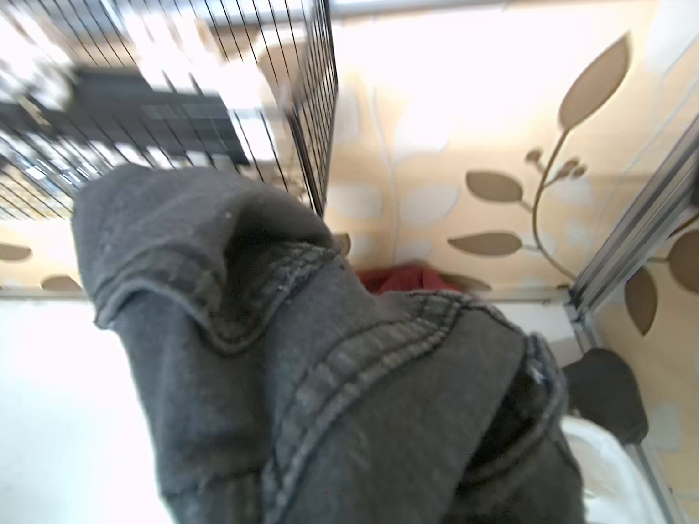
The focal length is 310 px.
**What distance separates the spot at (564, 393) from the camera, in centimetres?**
It's about 8.0 cm away.

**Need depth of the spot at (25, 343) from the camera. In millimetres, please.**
Looks like 540 mm.

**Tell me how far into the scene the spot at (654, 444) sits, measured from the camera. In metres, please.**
Looks like 0.393 m.

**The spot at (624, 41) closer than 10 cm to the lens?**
no

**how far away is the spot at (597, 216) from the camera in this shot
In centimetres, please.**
Somewhere near 39.8 cm.

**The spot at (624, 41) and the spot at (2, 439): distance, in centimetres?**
It comes to 86.8 cm.

